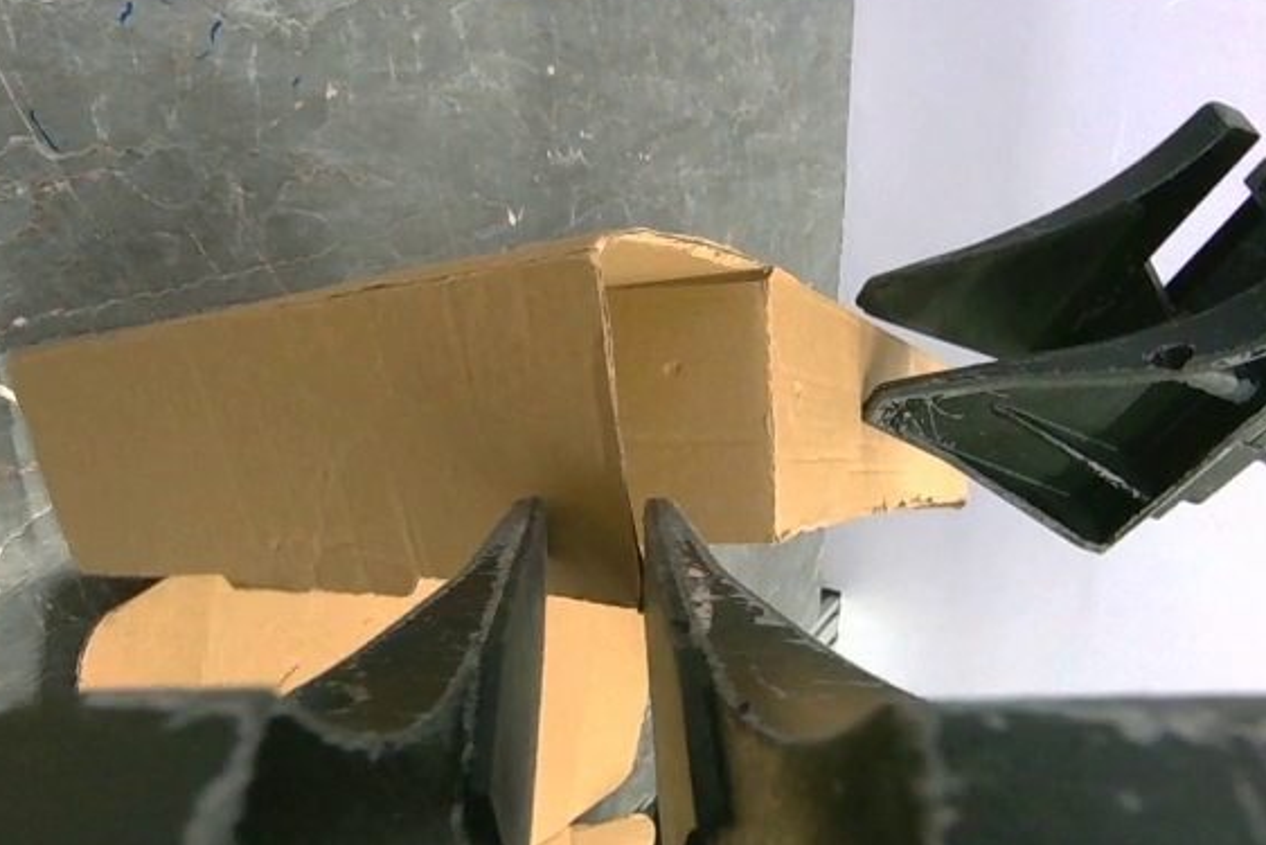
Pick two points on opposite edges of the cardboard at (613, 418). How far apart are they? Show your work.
Real span: about 27.3 cm
Opposite edges: (65, 530), (923, 356)
Span in pixels = sqrt((923 - 65)^2 + (530 - 356)^2) = 875 px
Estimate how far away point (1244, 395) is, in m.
0.222
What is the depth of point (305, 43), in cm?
29.3
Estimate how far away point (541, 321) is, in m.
0.135
